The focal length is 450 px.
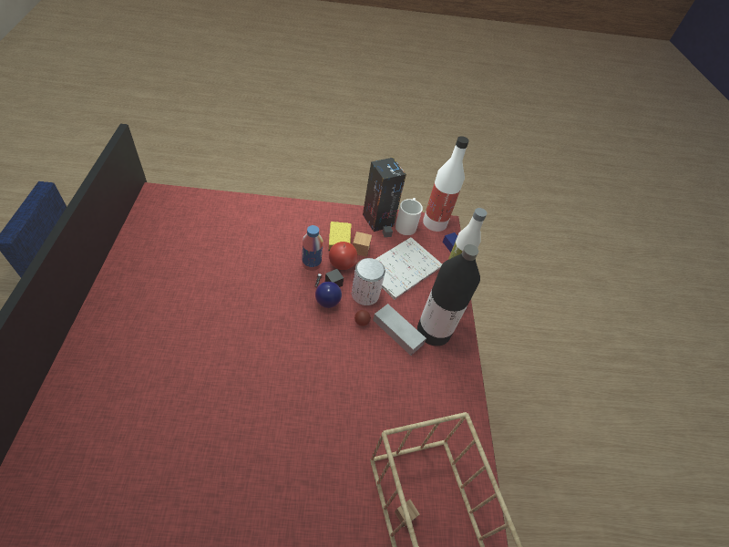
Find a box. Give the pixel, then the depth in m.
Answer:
(383, 193), 1.221 m

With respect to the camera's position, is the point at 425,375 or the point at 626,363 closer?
the point at 425,375

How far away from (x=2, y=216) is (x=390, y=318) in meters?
1.990

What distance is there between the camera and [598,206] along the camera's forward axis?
2617 mm

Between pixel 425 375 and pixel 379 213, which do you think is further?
pixel 379 213

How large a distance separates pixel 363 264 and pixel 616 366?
1.438 m

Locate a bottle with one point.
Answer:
(312, 249)

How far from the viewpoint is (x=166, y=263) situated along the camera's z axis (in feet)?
3.847

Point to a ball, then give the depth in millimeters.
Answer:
(362, 317), 1098 millimeters

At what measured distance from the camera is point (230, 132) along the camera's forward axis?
263.5cm

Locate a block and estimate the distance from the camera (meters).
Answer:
[334, 277], 1.167 meters

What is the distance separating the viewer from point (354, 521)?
0.854m

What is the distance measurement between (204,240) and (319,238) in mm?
337

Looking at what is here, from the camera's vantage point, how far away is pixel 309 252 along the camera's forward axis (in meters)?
1.158

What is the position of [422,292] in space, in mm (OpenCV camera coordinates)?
(156, 50, 1216)

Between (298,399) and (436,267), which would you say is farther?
(436,267)

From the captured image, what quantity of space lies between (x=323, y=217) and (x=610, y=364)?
1.447m

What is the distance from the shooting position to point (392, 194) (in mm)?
1241

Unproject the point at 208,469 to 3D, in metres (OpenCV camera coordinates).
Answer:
(-0.306, 0.382, 0.880)

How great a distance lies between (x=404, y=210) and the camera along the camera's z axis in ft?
4.405

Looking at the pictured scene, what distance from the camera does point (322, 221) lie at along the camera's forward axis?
4.387ft
